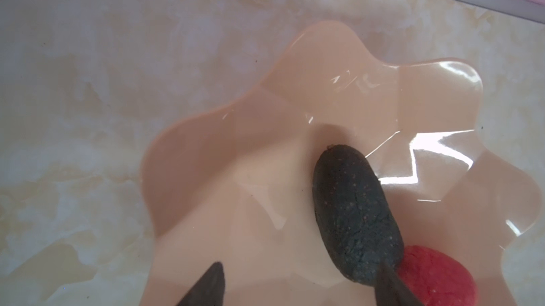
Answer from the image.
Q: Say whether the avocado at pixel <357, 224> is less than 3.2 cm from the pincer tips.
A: Nope
